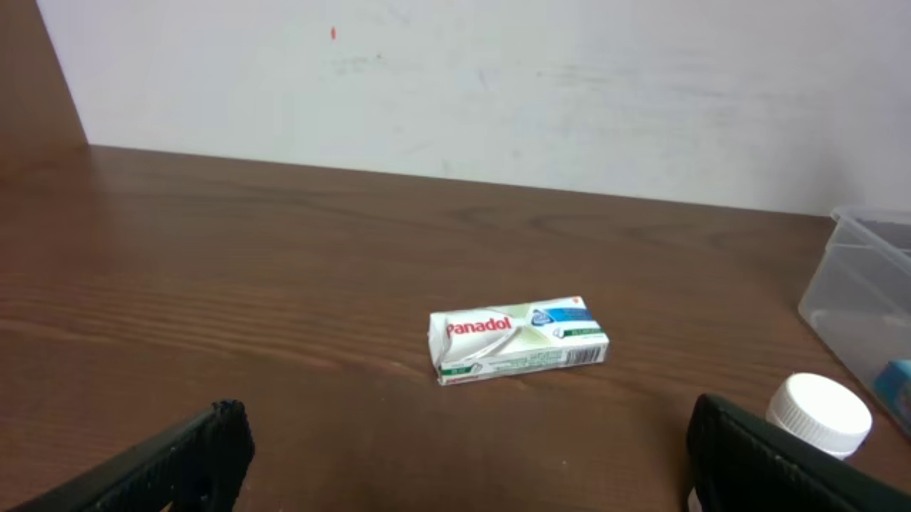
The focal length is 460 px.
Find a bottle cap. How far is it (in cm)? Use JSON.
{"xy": [817, 410], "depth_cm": 17.5}
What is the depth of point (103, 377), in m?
0.302
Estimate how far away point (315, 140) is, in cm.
60.0
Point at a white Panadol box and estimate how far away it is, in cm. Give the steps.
Pixel: (501, 340)
Endpoints: (429, 350), (600, 326)
Size in the image = √((600 − 429)² + (350 − 326)²) = 173 px
Actual size ≈ 12.3 cm
Distance from the camera = focal length × actual size / size in the image = 460 × 12.3 / 173 = 32.7 cm
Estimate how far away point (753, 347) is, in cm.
37.1
